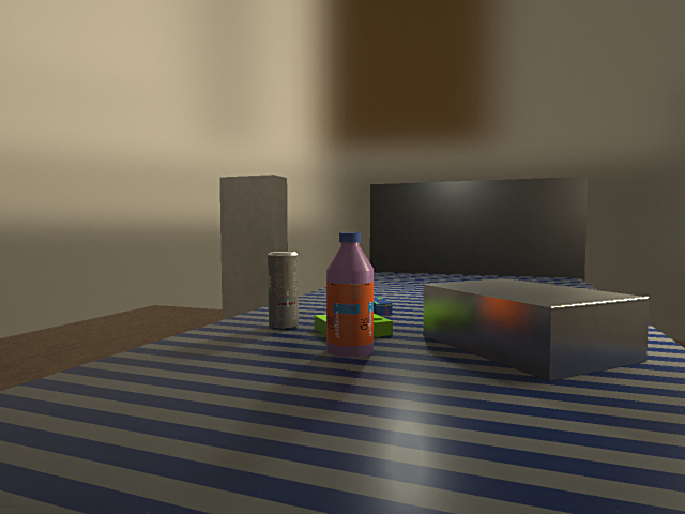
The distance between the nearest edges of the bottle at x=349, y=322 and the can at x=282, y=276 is 139 mm.
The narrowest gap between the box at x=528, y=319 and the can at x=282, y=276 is 221 mm.
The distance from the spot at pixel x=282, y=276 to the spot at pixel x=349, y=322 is 208 mm.
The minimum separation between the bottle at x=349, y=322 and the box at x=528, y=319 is 114 mm.
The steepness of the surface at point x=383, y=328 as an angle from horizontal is 89 degrees.
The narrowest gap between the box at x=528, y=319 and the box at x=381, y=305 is 178 mm.
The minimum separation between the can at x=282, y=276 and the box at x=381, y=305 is 177 mm.
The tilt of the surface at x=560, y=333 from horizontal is 90 degrees.
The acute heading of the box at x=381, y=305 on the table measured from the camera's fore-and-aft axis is 11 degrees.
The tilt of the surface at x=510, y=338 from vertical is 0 degrees.
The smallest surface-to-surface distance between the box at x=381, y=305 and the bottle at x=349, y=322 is 239 mm.
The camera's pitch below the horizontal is 3 degrees.
